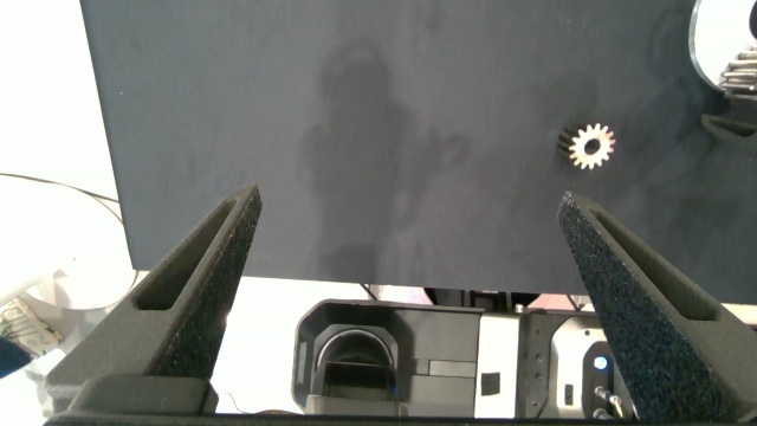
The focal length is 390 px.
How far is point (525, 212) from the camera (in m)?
0.398
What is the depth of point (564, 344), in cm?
51.4
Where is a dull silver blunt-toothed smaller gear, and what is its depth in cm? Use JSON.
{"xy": [587, 142], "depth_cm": 35.7}
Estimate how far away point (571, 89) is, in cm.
35.2
